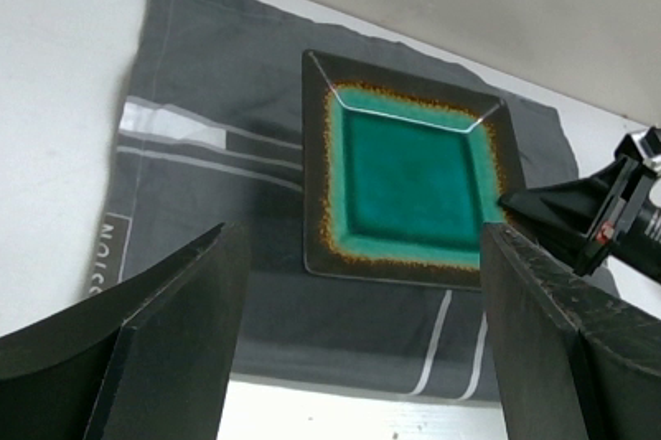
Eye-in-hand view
Ignoring left-right and up-down, how far ahead of the fingers along the approach axis is the teal plate at 411,159, in cm? Number only.
=> 27.0
lateral offset of the teal plate at 411,159 from the gripper fingers, in cm? Number only. Positive means right.
=> +2.9
